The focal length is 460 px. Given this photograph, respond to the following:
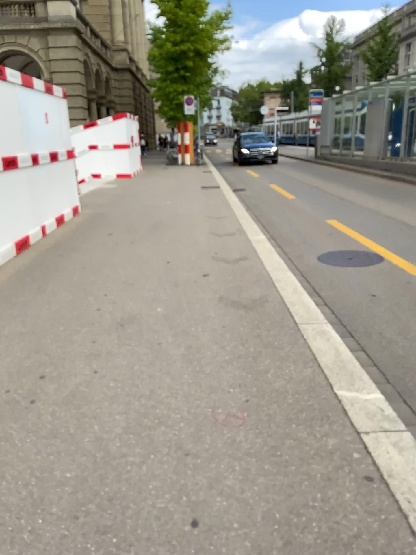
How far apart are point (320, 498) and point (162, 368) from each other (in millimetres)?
1251

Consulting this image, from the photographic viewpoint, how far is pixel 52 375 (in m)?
2.69

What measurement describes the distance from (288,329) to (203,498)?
5.81 ft

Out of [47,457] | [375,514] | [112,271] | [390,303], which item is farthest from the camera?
[112,271]

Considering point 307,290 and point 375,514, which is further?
point 307,290

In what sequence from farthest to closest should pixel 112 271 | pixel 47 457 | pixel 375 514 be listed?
pixel 112 271
pixel 47 457
pixel 375 514

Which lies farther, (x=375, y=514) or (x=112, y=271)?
(x=112, y=271)

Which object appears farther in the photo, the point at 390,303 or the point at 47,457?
the point at 390,303

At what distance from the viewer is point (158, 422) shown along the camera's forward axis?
2.26 metres

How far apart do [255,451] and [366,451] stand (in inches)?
19.7

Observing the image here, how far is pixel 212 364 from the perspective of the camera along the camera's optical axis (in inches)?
111

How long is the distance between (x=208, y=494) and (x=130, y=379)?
3.23 feet

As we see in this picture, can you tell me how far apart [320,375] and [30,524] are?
171cm

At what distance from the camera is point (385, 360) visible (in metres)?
3.06

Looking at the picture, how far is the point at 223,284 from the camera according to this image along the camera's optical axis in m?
4.34

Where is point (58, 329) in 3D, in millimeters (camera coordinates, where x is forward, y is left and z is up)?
(3322, 1091, -389)

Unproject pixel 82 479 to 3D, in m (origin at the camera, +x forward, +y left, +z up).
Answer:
(1.88, 0.52, -0.84)

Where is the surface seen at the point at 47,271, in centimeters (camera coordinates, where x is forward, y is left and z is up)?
(479, 169, 5)

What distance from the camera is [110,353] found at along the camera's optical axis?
9.69 feet

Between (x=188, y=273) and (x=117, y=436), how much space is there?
261cm

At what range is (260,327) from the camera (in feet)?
11.1

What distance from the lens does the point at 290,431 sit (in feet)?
7.23

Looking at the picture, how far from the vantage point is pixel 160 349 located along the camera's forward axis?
3020 millimetres
